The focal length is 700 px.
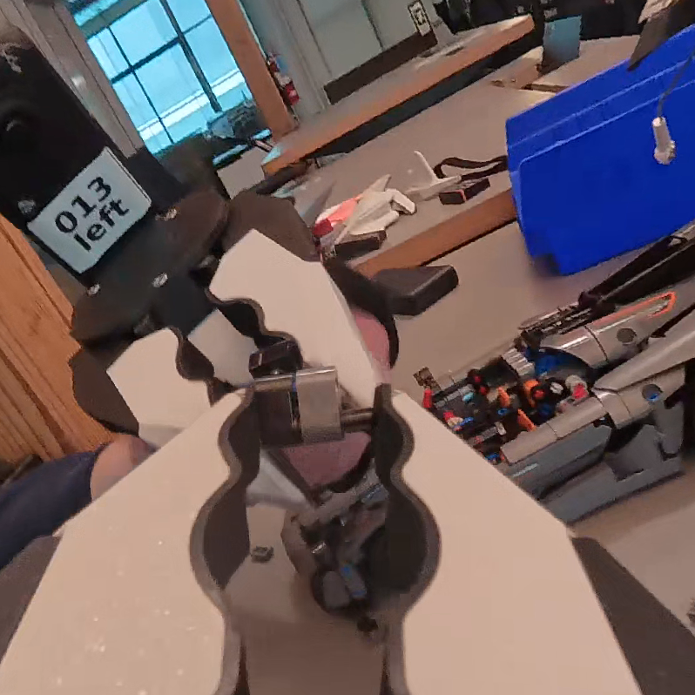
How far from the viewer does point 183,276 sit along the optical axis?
0.240m

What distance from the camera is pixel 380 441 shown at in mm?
128

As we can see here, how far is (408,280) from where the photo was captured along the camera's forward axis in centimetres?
71.7

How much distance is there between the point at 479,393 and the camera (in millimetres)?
412

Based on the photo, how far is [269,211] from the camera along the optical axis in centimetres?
23.9

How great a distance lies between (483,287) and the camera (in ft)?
2.186

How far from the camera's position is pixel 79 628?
0.242 ft

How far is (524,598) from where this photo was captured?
3.20 inches

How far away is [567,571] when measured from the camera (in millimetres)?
86
